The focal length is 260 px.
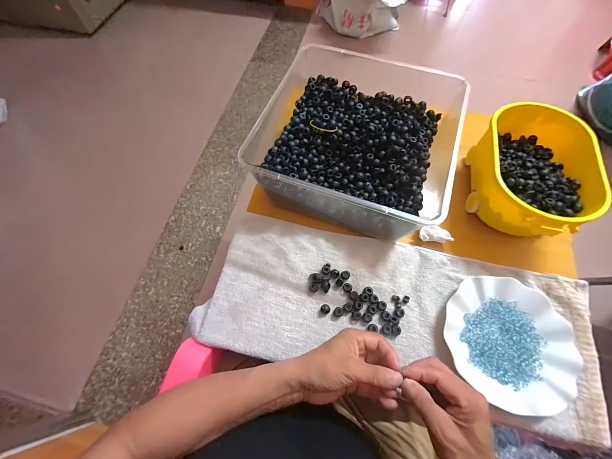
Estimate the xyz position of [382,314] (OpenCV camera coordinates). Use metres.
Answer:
(0.122, 0.136, 0.408)

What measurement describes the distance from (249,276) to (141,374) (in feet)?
2.25

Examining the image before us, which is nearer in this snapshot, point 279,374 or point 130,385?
point 279,374

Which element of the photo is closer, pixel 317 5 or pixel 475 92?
pixel 475 92

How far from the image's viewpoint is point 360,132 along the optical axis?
470mm

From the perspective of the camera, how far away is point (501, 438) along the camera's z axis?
2.245ft

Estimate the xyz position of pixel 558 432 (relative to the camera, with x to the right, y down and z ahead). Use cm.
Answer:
(34.8, 27.9, 35.4)

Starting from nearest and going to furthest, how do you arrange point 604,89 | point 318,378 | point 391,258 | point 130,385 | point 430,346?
1. point 318,378
2. point 430,346
3. point 391,258
4. point 130,385
5. point 604,89

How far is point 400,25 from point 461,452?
1.98 m

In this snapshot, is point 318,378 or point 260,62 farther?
point 260,62

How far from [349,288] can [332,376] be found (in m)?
0.15

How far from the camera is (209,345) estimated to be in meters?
0.40

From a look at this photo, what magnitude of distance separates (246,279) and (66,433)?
69.9 centimetres

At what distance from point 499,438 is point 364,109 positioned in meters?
0.91

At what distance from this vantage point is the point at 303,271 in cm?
44.5

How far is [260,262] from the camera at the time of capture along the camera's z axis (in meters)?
0.45

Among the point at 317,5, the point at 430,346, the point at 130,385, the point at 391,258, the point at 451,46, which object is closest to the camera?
the point at 430,346

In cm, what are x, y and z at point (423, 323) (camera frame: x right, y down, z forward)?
(18.7, 14.9, 40.7)

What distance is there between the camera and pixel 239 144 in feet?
4.05

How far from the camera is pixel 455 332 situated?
0.38 meters

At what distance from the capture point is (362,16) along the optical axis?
4.780ft

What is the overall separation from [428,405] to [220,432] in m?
0.25

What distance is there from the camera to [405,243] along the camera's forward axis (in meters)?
0.47
